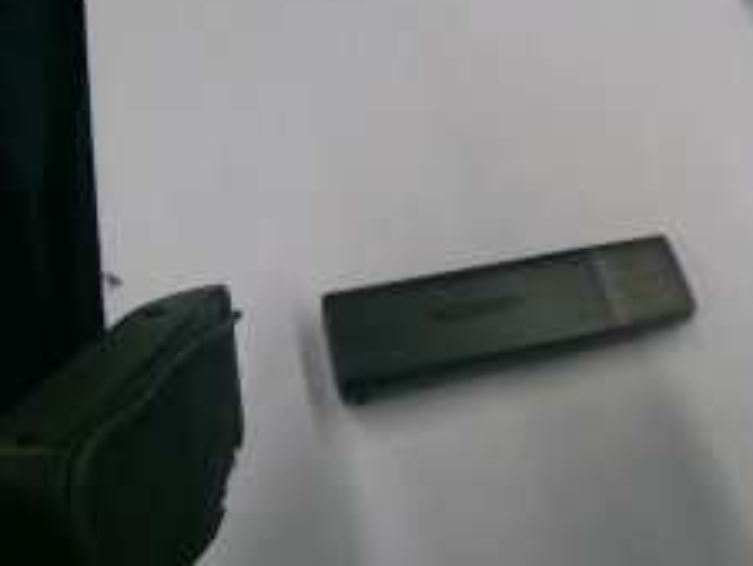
Width of the black USB stick near 443,326 greater than 4 centimetres?

No

